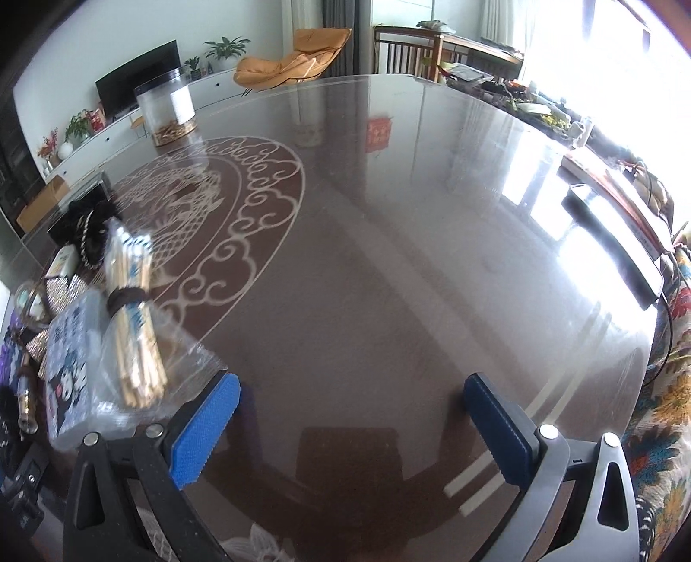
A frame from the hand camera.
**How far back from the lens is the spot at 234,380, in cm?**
Estimated at 10.8 cm.

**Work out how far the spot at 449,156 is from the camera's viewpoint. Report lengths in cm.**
23.4 cm from the camera.

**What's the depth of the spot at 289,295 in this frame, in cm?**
About 14.2 cm from the camera.

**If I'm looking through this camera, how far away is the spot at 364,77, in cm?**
It's roughly 46.8 cm from the lens.

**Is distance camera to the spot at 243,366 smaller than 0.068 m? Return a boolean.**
False

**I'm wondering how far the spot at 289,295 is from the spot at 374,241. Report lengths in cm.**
Estimated: 6.3 cm.

